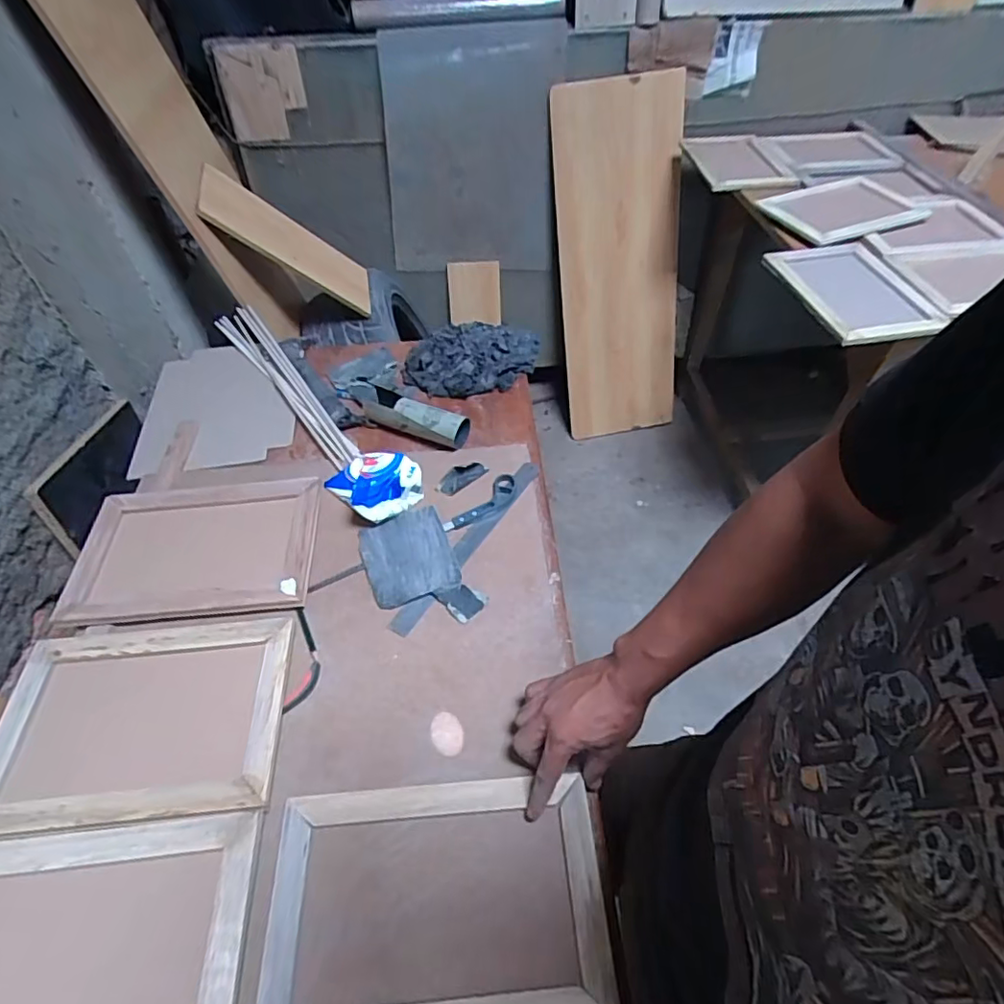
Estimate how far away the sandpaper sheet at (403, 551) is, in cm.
76.4
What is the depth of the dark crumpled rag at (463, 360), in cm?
103.6
